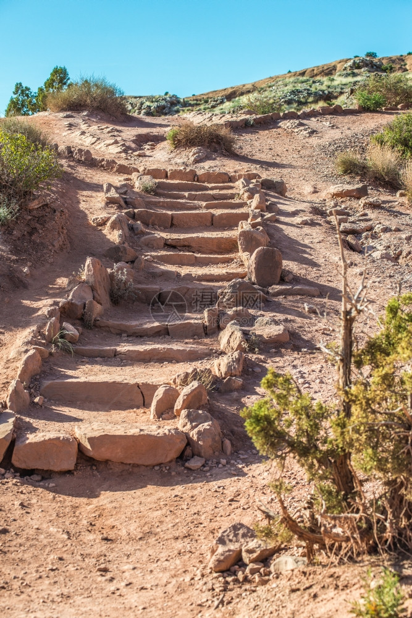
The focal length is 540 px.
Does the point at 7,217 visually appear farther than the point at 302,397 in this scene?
Yes

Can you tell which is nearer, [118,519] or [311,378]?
[118,519]

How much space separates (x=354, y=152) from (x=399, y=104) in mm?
6290

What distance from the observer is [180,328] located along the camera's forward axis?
262 inches

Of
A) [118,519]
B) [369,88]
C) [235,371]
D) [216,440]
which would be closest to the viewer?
[118,519]

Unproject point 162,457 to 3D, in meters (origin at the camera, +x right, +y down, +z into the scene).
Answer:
(-0.36, 1.22, 4.43)

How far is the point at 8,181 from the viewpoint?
841cm

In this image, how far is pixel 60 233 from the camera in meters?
8.43

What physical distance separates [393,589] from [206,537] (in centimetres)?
168

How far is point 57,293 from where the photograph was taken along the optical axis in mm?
6992

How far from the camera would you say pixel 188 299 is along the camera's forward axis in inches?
298

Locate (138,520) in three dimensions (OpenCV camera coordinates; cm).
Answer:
(-47, 148, 379)

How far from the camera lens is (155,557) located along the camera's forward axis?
3.37 meters

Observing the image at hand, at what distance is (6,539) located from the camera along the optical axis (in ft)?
11.6

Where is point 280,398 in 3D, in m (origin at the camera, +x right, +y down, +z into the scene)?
(0.39, 0.47, 2.83)

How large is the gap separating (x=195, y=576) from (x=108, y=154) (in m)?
11.6

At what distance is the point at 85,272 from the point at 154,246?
2.07m

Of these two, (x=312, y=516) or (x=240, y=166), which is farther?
(x=240, y=166)

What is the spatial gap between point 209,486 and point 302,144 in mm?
12205

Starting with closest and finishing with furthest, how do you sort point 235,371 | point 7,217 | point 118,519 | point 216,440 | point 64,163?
point 118,519 → point 216,440 → point 235,371 → point 7,217 → point 64,163

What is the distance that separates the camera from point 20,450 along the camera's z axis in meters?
4.36

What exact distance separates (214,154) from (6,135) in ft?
18.2

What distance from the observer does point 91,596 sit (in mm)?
2973
